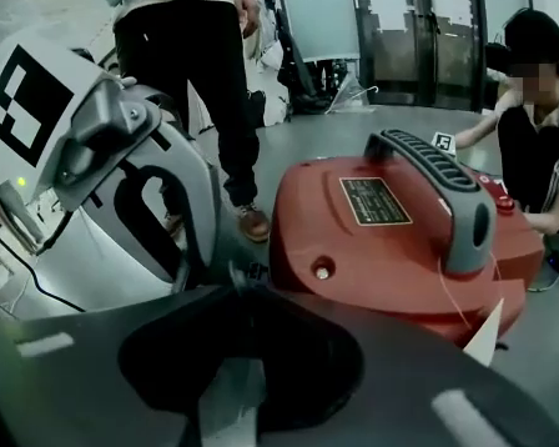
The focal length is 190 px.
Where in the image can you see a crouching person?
(555, 171)

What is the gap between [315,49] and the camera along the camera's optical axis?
1912mm

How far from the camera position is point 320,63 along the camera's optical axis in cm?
205.1

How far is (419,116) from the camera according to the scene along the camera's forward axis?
1.699 meters

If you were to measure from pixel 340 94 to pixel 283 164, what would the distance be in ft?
4.832

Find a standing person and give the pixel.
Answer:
[187, 4]

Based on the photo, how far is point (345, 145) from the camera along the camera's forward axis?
1.416m

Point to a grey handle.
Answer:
(467, 221)

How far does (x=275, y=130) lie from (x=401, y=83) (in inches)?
73.26

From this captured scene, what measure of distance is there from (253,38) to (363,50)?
1.425 m

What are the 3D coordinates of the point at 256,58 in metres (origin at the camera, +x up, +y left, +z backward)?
(1.828, 0.206, -1.606)

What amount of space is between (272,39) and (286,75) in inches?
18.35

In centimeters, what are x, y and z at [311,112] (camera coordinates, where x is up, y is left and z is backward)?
(141.2, -44.8, -218.9)

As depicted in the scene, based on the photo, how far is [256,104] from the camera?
1872 mm

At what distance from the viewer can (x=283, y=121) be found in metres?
2.113

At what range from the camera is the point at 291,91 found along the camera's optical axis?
6.521 ft

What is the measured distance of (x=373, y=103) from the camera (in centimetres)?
220.8
